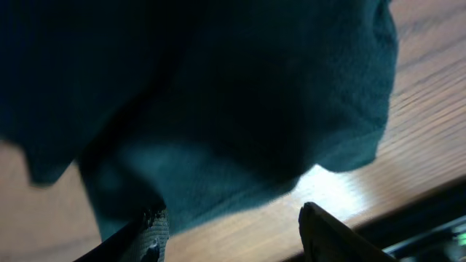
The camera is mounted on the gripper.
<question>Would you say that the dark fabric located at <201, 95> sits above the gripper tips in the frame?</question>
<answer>yes</answer>
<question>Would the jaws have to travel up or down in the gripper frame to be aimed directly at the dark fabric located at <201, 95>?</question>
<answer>up</answer>
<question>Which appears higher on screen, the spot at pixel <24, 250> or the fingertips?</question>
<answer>the fingertips</answer>
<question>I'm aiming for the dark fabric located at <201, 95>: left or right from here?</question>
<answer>left</answer>
